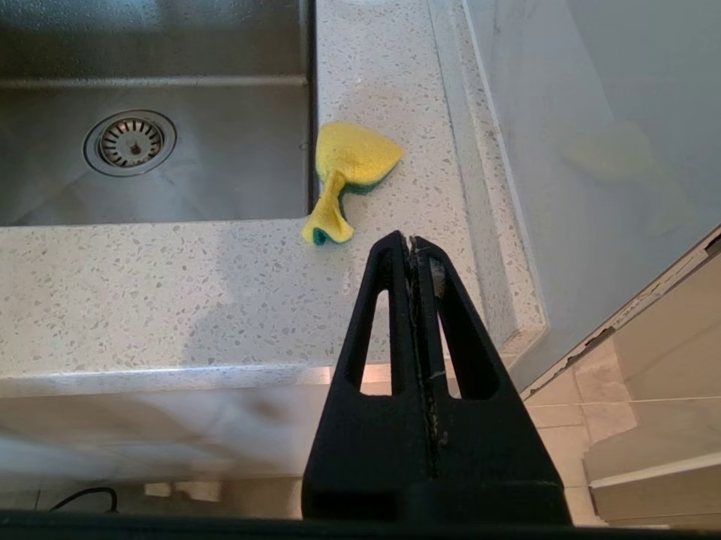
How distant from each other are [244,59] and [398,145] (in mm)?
394

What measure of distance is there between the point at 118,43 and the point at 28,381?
51.4 cm

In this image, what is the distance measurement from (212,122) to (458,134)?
1.379 feet

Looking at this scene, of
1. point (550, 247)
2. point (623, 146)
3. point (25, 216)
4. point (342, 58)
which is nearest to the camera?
point (623, 146)

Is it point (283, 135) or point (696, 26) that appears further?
point (283, 135)

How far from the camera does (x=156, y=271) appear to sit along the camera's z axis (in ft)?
0.80

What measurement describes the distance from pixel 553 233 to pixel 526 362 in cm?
6.8

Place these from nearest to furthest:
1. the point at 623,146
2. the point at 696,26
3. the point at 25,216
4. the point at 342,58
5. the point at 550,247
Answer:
the point at 696,26 → the point at 623,146 → the point at 550,247 → the point at 342,58 → the point at 25,216

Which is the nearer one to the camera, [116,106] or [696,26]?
[696,26]

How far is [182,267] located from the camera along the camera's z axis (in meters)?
0.25

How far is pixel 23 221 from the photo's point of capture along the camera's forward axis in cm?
56.4

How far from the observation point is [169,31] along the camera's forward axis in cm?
58.0

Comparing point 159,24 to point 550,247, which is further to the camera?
point 159,24

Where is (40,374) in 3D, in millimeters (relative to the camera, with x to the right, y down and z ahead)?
(-144, 47, 215)

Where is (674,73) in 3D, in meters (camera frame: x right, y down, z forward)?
(0.094, -0.059, 0.142)

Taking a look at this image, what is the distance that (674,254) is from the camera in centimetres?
14.3

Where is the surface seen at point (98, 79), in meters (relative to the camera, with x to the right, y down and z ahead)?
(-0.341, -0.249, 0.624)

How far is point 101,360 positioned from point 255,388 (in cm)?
7.4

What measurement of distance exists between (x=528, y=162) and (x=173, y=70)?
1.798 ft

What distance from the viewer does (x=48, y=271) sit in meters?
0.24

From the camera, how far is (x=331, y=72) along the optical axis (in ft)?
1.21

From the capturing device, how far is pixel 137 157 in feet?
2.00

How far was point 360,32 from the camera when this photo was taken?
0.39m
